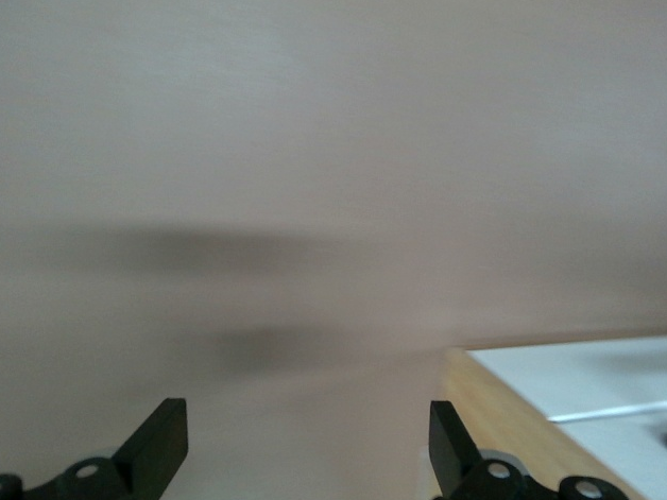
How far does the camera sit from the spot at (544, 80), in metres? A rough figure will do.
0.32 m
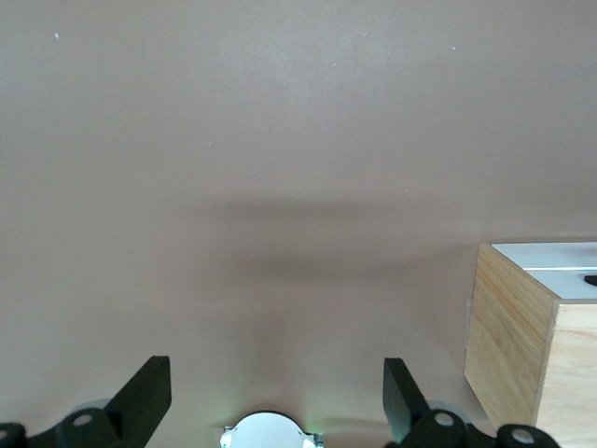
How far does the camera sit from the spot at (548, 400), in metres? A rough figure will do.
0.42 m
